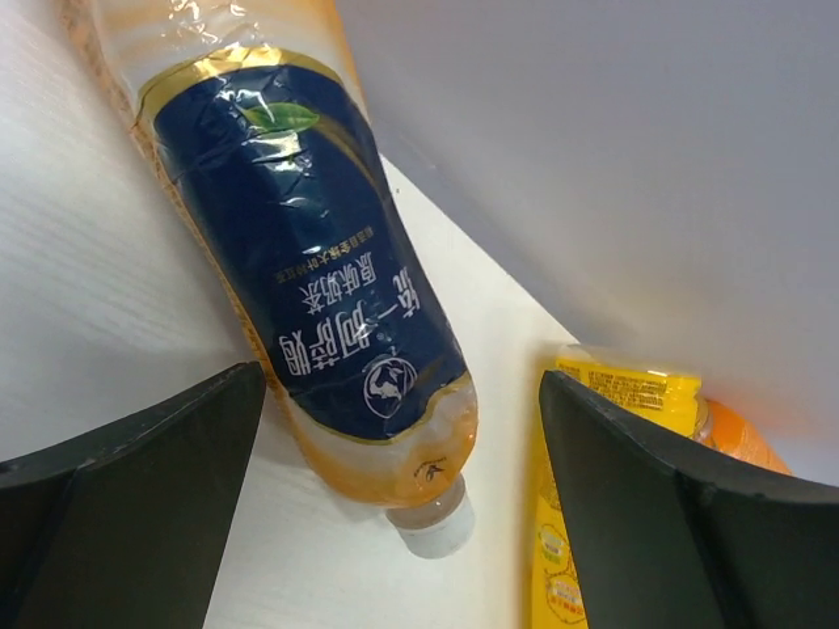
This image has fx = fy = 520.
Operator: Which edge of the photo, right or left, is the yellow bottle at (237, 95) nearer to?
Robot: left
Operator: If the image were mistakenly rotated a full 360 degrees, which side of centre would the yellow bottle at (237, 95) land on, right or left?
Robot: left
